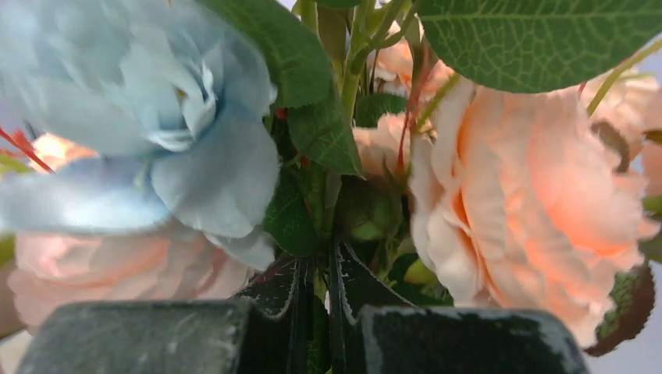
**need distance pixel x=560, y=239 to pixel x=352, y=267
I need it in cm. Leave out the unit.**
5.6

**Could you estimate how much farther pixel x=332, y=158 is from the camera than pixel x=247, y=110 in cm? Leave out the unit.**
2.1

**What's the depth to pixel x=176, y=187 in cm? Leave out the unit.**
7.4

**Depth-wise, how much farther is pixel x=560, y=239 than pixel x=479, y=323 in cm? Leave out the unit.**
5.6

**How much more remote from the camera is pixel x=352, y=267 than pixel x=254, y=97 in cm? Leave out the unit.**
2.2

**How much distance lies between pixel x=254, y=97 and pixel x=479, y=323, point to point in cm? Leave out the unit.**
6.3

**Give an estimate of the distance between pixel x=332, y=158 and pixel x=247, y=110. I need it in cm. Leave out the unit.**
3.0

